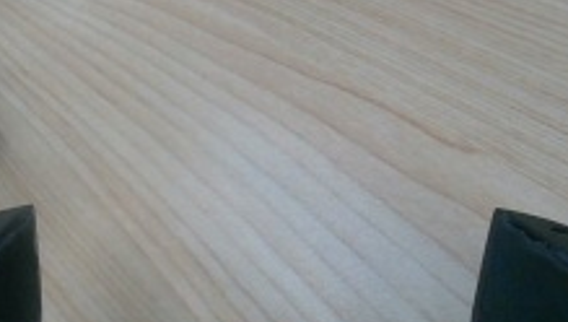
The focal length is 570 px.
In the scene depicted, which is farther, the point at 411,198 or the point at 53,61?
the point at 53,61

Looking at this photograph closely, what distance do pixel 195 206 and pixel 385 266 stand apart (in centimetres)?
5.1

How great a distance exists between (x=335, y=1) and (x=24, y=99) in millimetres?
112

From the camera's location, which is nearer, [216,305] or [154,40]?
[216,305]

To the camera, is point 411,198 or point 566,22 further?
point 566,22

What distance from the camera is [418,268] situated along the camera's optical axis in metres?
0.132

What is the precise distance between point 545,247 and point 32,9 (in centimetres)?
20.6

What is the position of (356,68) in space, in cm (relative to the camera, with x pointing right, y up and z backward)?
(2.1, 2.8, -18.0)

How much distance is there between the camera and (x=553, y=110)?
163mm

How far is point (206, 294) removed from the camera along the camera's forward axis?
0.131 m

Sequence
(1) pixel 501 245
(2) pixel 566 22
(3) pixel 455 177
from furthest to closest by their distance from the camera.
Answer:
(2) pixel 566 22
(3) pixel 455 177
(1) pixel 501 245

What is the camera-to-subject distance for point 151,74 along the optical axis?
0.614 ft

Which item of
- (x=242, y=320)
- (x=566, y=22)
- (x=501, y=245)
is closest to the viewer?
(x=501, y=245)

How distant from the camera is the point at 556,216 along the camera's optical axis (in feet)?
0.459

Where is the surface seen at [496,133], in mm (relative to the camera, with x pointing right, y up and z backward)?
(55, 7, -158)

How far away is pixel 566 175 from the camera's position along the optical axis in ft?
0.485

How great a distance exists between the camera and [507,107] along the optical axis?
0.538 ft

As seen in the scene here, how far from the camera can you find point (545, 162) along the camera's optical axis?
0.151 metres

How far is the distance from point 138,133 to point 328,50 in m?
0.066

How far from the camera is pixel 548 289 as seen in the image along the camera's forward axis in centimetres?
8.4

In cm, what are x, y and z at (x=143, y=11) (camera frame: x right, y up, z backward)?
(-5.3, 5.6, -21.2)

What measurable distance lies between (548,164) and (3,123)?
0.524ft
